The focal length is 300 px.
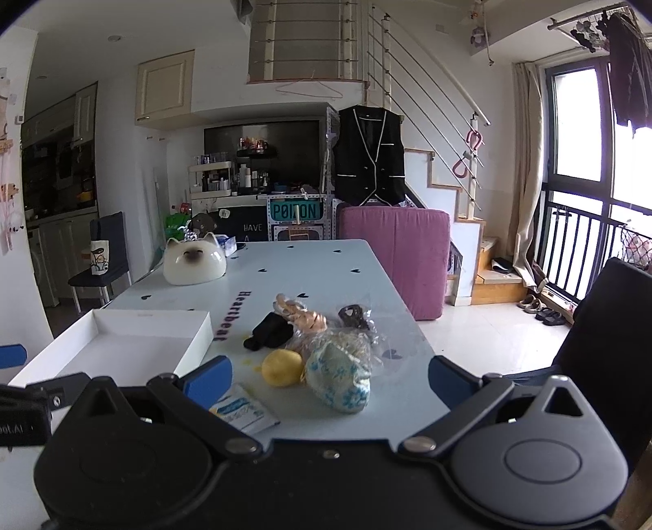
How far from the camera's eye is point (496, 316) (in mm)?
2111

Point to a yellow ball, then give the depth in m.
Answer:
[281,367], 0.356 m

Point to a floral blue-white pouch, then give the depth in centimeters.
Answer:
[340,381], 32.8 centimeters

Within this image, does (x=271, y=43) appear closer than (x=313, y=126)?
Yes

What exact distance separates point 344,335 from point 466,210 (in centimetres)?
197.6

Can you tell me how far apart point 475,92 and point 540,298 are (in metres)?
1.903

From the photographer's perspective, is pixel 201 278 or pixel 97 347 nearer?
pixel 97 347

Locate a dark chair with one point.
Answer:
[603,334]

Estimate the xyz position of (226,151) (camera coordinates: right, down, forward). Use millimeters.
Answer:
(-854, -1060, 2176)

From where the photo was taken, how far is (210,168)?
1.936 m

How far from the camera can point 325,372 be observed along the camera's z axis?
33.9 cm

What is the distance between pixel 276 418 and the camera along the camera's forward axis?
320mm

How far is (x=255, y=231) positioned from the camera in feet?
6.751

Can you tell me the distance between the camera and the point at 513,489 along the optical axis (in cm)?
3.9

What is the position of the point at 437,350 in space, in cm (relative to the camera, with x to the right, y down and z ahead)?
(63.2, 40.7, 173.8)

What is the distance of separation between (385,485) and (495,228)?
2954 mm

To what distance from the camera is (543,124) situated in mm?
1928

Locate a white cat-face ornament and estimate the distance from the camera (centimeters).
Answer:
(194, 261), 70.0 centimeters

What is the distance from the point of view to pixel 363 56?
1612 millimetres

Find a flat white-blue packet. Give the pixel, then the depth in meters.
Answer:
(245, 412), 0.322 meters

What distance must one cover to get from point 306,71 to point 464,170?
4.339ft

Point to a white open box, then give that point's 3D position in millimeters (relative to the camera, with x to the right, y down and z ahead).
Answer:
[151,320], at (-319, 66, 463)

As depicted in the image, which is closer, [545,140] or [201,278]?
[201,278]
